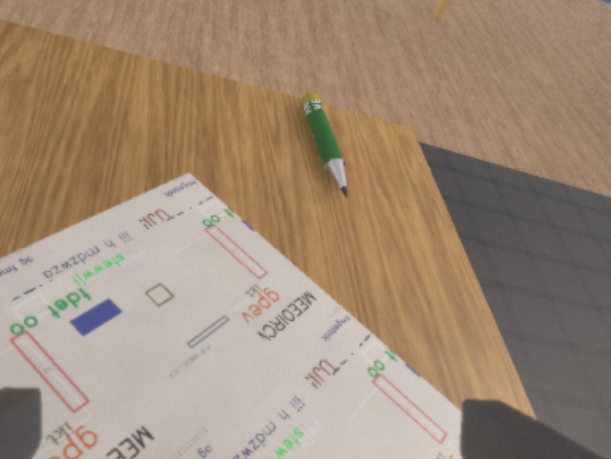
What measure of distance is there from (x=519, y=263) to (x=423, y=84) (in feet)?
7.36

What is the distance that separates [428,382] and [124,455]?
137mm

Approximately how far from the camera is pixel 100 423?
19.9cm

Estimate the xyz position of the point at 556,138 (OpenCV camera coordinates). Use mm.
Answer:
(1057, -386, 2617)

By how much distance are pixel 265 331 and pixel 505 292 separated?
0.513 feet

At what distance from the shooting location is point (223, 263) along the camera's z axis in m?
0.27

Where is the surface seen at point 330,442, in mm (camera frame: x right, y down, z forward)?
(9, 80, 229)

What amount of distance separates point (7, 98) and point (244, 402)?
0.19m

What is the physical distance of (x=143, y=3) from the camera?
2.08 meters

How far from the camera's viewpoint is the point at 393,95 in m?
2.32

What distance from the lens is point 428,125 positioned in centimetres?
225.2

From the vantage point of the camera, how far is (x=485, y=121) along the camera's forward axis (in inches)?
97.27

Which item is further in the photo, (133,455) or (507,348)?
(507,348)

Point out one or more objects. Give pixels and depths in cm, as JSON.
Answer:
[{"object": "marker", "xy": [325, 140], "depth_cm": 35.7}]

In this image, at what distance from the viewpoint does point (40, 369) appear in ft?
0.67

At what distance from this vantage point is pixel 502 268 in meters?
0.36
